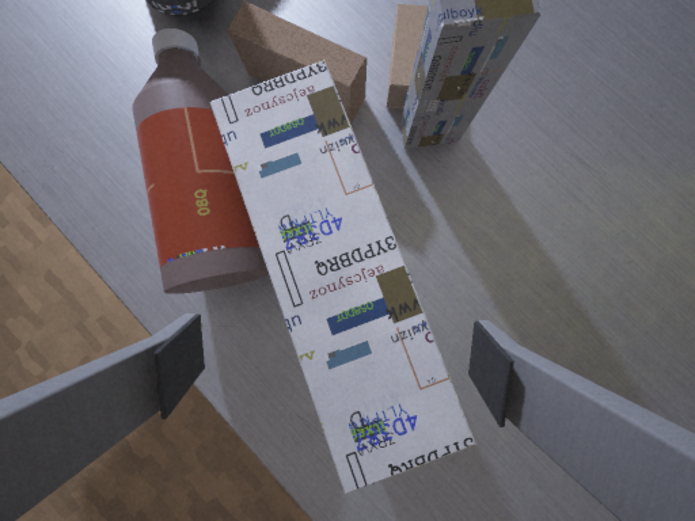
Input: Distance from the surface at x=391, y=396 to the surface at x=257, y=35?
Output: 241 mm
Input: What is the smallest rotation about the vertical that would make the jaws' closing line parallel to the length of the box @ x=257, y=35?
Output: 26°
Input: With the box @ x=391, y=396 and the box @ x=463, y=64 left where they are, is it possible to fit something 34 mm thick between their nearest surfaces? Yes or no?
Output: yes
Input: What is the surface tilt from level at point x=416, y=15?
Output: 0°
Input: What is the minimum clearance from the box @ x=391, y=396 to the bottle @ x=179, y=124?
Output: 8 mm
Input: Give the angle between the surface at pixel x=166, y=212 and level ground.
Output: 22°
